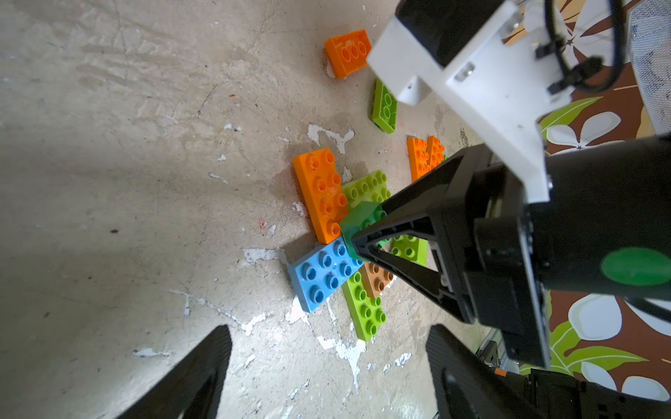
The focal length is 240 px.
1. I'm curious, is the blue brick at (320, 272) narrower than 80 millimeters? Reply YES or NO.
YES
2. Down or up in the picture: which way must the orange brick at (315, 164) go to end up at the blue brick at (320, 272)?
down
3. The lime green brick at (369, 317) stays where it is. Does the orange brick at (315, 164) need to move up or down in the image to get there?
down
